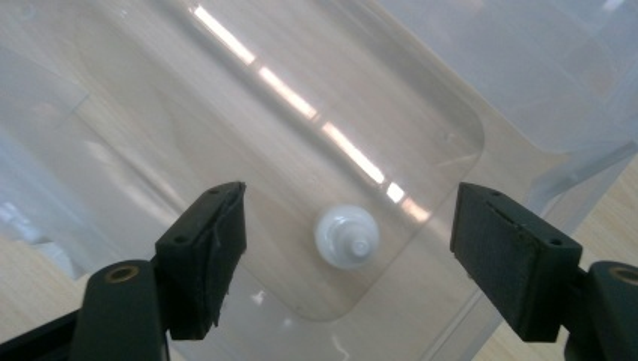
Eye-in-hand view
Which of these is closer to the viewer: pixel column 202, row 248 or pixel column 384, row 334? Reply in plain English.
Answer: Of pixel column 202, row 248 and pixel column 384, row 334, nearest the camera position is pixel column 202, row 248.
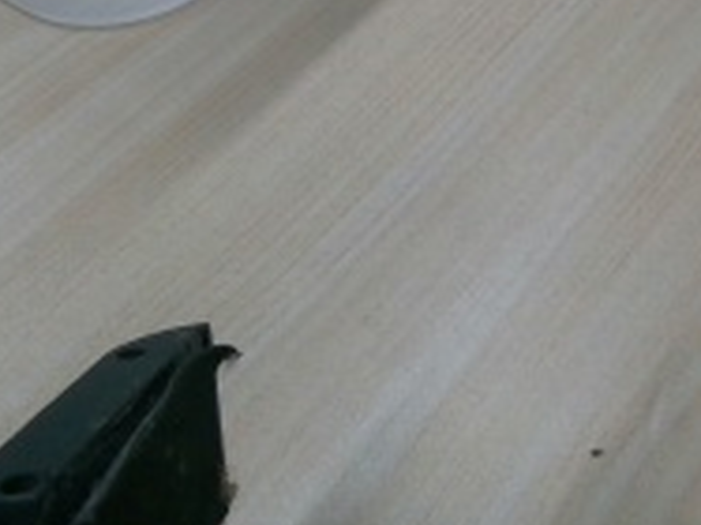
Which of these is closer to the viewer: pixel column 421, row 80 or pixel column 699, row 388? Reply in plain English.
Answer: Of pixel column 421, row 80 and pixel column 699, row 388, nearest the camera position is pixel column 699, row 388.
